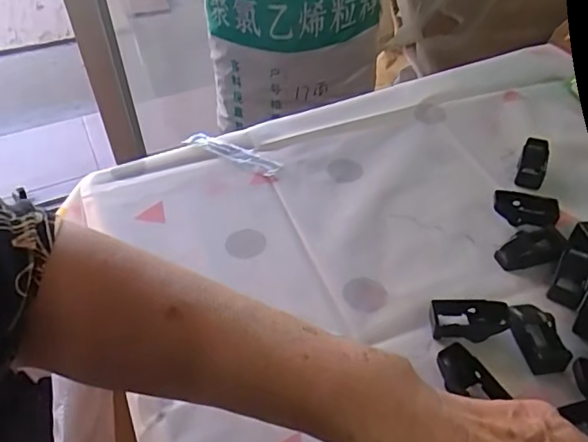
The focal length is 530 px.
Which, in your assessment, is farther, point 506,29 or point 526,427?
point 506,29

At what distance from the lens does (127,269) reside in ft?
0.878

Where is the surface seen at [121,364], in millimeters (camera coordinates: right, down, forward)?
(-89, 74, 276)

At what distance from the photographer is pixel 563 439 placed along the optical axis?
0.244 m

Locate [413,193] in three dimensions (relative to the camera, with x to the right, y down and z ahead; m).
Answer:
(0.103, -0.024, 0.463)

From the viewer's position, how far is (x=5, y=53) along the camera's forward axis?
1.907 m

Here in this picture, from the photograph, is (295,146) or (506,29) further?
(506,29)

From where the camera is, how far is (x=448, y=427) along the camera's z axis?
9.54 inches

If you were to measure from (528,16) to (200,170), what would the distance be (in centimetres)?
77.5

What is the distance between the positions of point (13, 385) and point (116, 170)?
361 mm

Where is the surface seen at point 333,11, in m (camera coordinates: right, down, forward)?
(0.068, -0.361, 0.921)

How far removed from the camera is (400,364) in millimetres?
260

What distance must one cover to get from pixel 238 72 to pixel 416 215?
670 mm

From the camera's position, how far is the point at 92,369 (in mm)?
281

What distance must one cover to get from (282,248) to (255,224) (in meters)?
0.034

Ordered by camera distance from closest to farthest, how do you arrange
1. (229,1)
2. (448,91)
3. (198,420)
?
(198,420) < (448,91) < (229,1)

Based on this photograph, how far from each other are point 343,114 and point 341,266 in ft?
0.632

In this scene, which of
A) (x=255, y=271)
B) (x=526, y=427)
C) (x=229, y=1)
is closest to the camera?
(x=526, y=427)

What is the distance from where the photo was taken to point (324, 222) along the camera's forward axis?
44.2 cm

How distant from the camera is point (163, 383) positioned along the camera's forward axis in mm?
280

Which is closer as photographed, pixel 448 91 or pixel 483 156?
pixel 483 156

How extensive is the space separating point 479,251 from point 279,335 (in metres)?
0.221

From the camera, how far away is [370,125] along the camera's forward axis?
1.743ft
